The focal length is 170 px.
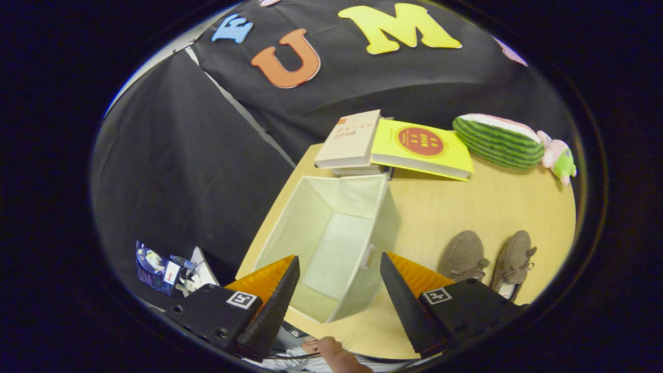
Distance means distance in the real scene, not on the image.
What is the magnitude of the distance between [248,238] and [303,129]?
2.582ft

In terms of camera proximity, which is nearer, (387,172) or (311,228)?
(311,228)

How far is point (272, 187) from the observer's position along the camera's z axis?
38.26 inches

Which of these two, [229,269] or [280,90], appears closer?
[280,90]

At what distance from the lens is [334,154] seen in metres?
0.454

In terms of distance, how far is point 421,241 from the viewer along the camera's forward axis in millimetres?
296

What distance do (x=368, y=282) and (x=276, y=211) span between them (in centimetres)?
45.6

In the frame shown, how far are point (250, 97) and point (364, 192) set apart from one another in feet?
2.812

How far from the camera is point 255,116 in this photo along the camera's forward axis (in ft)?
2.637

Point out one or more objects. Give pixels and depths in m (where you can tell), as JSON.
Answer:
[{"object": "watermelon-shaped plush", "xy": [497, 141]}, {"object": "wooden table", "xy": [465, 207], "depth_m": 0.289}, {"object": "small pink toy", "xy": [558, 155]}]

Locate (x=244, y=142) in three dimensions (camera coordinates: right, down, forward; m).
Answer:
(-0.514, -0.298, 0.802)

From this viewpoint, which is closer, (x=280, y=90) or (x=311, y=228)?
(x=311, y=228)

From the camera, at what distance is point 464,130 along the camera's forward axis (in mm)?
323

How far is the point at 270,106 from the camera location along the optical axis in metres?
0.712

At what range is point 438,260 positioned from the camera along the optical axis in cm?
24.7

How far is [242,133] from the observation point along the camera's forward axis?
781mm

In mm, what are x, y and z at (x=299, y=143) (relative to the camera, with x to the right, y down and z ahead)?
(-209, -292, 895)

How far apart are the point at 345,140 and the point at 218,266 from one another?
40.77 inches
